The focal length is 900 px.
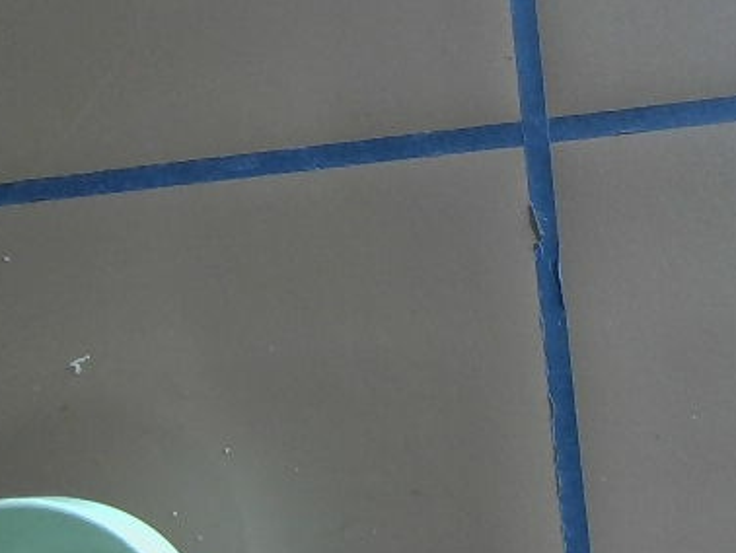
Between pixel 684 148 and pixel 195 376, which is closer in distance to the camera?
pixel 684 148

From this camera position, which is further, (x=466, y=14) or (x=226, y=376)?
(x=226, y=376)

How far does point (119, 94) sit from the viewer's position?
0.392 meters

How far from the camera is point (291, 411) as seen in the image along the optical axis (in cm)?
37.8

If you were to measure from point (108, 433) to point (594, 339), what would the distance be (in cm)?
20.6

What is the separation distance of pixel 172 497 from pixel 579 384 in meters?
0.174

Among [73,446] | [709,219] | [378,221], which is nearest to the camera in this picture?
[709,219]

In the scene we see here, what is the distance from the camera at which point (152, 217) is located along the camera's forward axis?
389 millimetres

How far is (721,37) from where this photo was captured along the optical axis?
0.337 metres

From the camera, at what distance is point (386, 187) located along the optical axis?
0.367 meters

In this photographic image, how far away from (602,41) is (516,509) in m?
0.189

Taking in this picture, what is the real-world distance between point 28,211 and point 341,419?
161 millimetres

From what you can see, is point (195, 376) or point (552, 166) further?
point (195, 376)

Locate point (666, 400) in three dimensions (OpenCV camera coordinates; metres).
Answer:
(0.117, 0.049, 0.344)

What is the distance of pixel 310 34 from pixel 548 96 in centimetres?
10.2

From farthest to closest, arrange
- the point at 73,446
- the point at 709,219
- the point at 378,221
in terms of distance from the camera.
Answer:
the point at 73,446 → the point at 378,221 → the point at 709,219

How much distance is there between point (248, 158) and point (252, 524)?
15.0cm

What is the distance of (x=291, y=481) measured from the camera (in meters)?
0.378

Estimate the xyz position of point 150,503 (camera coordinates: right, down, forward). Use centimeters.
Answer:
(-8.9, 9.4, 39.2)

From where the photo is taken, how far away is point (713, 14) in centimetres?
33.7

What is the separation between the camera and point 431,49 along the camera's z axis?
1.189 ft

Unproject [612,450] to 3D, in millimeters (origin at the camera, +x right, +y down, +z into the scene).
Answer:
(96, 69, 349)

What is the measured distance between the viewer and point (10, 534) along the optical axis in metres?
0.366
